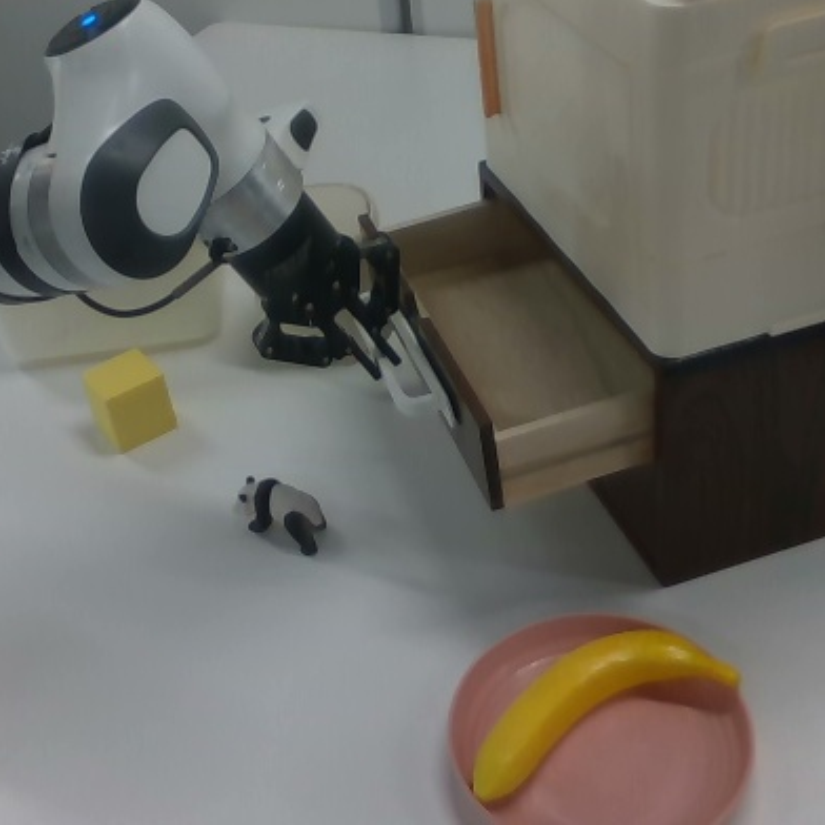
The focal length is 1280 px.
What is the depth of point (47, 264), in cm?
77.0
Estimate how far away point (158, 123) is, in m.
0.762
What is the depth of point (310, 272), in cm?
89.2
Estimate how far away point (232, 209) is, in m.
0.839
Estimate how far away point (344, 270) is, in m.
0.932
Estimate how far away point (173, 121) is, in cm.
76.8
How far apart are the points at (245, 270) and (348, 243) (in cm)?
8.4
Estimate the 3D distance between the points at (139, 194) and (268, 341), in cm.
22.7
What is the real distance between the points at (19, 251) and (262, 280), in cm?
18.2
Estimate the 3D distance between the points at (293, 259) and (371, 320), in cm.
10.5
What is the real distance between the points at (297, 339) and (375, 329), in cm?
5.9
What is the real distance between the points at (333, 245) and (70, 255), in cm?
21.5
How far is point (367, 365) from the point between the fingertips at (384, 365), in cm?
2.4
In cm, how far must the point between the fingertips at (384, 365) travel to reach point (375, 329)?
4.6
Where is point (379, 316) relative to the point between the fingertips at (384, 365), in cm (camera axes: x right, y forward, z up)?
-0.4, -3.4, 3.8
